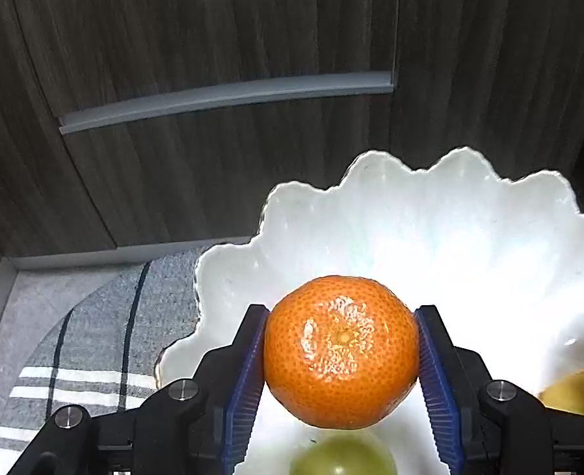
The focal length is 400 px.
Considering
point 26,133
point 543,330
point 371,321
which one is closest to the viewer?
point 371,321

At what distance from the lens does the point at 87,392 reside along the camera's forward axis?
0.751ft

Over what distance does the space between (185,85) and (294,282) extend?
0.463 m

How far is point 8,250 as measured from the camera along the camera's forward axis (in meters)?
0.844

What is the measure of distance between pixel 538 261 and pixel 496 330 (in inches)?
2.09

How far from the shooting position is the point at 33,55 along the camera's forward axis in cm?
50.4

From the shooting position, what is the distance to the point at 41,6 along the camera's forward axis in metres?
0.445

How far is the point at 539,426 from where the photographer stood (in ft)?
0.188

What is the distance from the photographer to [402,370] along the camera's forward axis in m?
0.095

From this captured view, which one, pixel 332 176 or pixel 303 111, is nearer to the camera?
pixel 303 111

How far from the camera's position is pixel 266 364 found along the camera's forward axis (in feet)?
0.334

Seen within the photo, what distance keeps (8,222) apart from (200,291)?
2.790 feet

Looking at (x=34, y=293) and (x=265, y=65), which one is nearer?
(x=265, y=65)

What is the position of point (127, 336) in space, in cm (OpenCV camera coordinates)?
(-11.5, 6.9, 25.8)

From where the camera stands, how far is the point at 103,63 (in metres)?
0.534

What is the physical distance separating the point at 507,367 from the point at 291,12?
20.04 inches

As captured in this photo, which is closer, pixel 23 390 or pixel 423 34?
pixel 23 390

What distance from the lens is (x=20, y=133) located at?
1.987 feet

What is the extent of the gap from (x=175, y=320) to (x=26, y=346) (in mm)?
813

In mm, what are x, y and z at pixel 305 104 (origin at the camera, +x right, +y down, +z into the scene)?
(19, -209, 609)

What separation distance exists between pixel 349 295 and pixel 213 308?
113 millimetres

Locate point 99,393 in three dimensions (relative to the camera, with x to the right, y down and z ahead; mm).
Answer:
(-129, 103, 228)

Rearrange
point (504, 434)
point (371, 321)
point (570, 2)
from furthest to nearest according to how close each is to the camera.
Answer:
1. point (570, 2)
2. point (371, 321)
3. point (504, 434)
